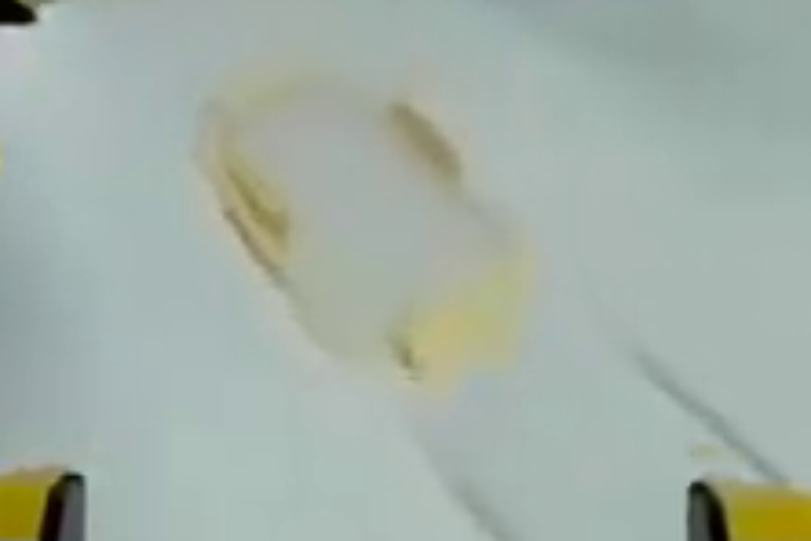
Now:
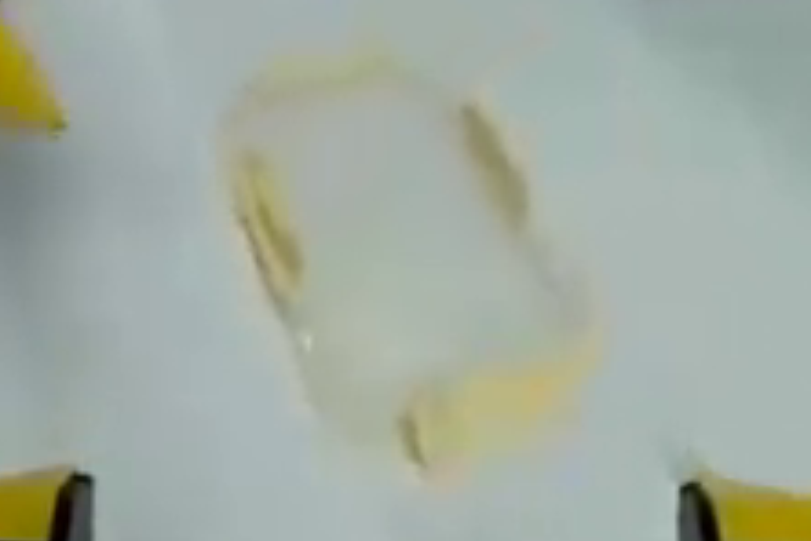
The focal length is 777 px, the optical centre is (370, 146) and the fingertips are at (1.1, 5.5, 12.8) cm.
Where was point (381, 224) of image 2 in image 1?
[343, 199]
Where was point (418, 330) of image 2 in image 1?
[391, 273]
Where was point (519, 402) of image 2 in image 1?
[486, 316]
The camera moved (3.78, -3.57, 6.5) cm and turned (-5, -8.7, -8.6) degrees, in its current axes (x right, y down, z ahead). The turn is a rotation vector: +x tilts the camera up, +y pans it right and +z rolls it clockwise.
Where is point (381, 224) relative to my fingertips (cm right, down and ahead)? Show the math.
Match in image 1: (343, 199)
Lens distortion: small
With the camera's turn undone = (343, 199) rotated by (5, 8.7, 8.6) degrees = (458, 136)
Parallax in y = 136 − 224 = -88 px
Pixels from centre = 136 − 146 = -10 px
Depth = (focal length × move down − pixels from centre × move ahead) ÷ parallax = (777 × (-3.57) − (-10) × 6.5) ÷ (-88) = (-2773.89 − (-65)) ÷ (-88) = -2708.89 ÷ (-88) = 30.8 cm
Right of the camera = (x − centre x) × depth ÷ focal length = (381 − 370) × 30.8 ÷ 777 = 0.4 cm
Down from the camera = (y − centre y) × depth ÷ focal length = (224 − 146) × 30.8 ÷ 777 = 3.1 cm
From the fingertips = (right, down, depth) − fingertips = (0.4, 3.1, 30.8) − (1.1, 5.5, 12.8) = (-0.7, -2.4, 18.0) cm
Is that point where the fingertips would close? no
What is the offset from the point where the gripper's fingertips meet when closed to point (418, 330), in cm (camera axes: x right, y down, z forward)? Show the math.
Match in image 1: (391, 273)
Lens distortion: small
With the camera's turn undone = (391, 273) rotated by (5, 8.7, 8.6) degrees = (495, 216)
Parallax in y = 216 − 330 = -114 px
Pixels from centre = 216 − 146 = 70 px
Depth = (focal length × move down − pixels from centre × move ahead) ÷ parallax = (777 × (-3.57) − 70 × 6.5) ÷ (-114) = (-2773.89 − 455) ÷ (-114) = -3228.89 ÷ (-114) = 28.3 cm
Right of the camera = (x − centre x) × depth ÷ focal length = (418 − 370) × 28.3 ÷ 777 = 1.7 cm
Down from the camera = (y − centre y) × depth ÷ focal length = (330 − 146) × 28.3 ÷ 777 = 6.7 cm
From the fingertips = (right, down, depth) − fingertips = (1.7, 6.7, 28.3) − (1.1, 5.5, 12.8) = (0.6, 1.2, 15.5) cm
Is that point where the fingertips would close? no
